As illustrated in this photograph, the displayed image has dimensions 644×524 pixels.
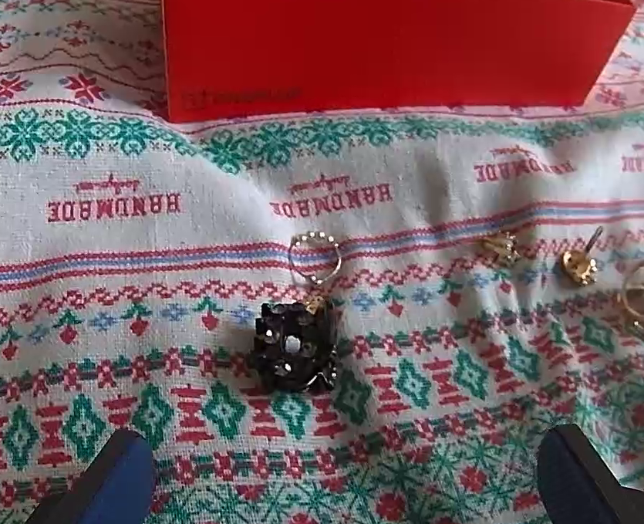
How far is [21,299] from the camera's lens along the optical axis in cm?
14.5

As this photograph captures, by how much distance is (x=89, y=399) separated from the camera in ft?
0.43

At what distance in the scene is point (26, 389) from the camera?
13.1 centimetres

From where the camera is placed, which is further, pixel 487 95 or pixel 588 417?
pixel 487 95

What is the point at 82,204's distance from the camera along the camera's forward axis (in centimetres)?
16.1

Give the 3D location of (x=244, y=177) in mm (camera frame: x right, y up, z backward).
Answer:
(-26, 28, -186)

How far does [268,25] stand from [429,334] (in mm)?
108

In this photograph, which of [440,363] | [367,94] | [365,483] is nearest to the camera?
[365,483]

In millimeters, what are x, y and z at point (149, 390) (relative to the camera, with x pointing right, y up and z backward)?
(-43, -32, -135)

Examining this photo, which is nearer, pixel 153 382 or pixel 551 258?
pixel 153 382

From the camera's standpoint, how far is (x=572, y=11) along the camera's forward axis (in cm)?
18.4

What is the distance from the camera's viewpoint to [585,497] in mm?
85

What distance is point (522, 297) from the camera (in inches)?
6.84

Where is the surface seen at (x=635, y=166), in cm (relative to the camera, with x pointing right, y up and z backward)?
(13.0, 4.1, -20.9)

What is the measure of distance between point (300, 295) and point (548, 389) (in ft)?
0.25

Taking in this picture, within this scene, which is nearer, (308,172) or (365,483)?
(365,483)

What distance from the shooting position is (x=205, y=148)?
0.19m

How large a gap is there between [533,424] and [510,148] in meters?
0.10

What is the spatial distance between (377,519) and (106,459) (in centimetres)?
6.6

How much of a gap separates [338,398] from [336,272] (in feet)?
0.13

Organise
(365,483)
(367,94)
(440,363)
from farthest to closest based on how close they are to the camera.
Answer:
(367,94), (440,363), (365,483)

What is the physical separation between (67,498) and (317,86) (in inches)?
6.17

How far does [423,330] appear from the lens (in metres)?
0.16
